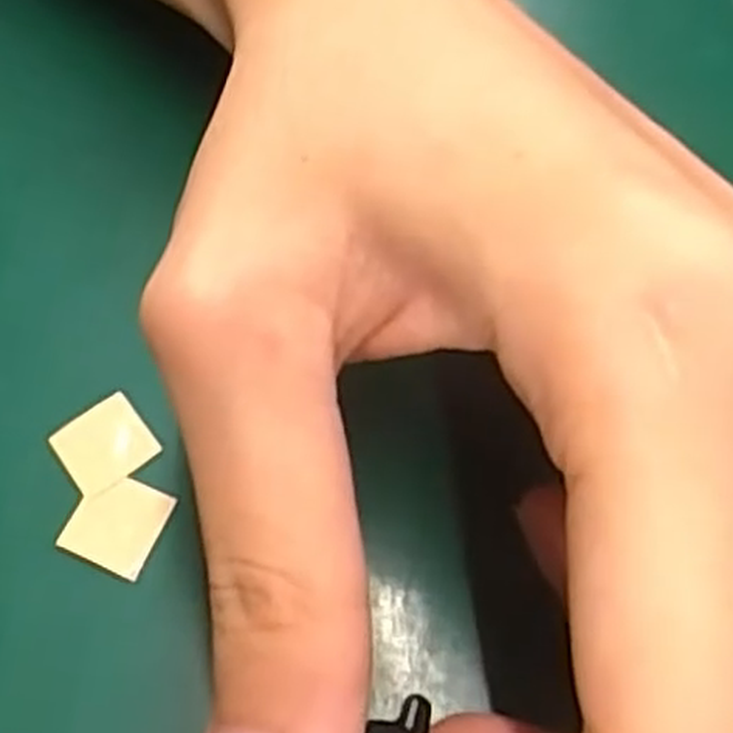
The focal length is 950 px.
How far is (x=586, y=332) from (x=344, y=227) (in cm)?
3.5

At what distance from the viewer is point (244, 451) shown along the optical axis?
4.62 inches

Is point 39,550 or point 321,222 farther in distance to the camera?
point 39,550

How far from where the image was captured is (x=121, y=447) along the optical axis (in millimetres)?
170

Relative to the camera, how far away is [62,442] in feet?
0.555

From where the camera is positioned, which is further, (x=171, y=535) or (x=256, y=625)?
(x=171, y=535)

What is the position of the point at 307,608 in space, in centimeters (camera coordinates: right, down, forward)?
(-0.7, 2.8, 11.6)

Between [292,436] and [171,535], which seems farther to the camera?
[171,535]

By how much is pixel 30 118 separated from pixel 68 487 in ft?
0.311

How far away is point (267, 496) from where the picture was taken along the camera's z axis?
11.7 cm

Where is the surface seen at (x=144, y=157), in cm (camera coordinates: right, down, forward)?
(-4.9, -4.6, 20.2)

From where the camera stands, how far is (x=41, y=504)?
0.539 feet

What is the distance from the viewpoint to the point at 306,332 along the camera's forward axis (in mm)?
121

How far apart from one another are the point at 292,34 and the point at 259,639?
0.085 m

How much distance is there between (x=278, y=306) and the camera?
4.73 inches

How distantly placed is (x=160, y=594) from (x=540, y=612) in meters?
0.059

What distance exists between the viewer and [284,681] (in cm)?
11.4

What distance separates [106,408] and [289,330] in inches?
2.59

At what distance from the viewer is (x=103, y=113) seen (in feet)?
0.691

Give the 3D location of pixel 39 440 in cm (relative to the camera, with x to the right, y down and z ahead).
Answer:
(-5.9, 1.3, 17.0)
